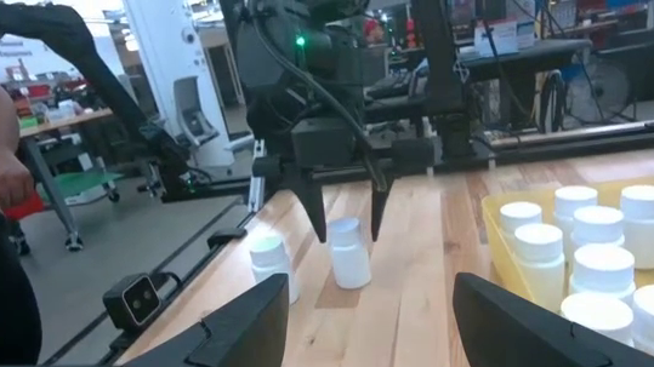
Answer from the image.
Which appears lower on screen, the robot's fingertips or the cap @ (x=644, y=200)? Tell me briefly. The robot's fingertips are lower in the picture.
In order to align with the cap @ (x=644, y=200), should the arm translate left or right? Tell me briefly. right
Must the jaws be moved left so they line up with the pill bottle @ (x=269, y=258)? yes
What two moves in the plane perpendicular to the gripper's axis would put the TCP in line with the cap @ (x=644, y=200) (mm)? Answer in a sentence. Move 256 mm right and 47 mm down.
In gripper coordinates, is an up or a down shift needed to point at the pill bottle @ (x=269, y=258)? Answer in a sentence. It's down in the gripper's frame.
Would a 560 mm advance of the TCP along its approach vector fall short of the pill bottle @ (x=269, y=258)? no
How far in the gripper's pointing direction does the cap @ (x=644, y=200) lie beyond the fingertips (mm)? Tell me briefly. 227 mm.
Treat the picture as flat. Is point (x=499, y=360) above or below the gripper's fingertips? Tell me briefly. Point (x=499, y=360) appears below the gripper's fingertips in the picture.
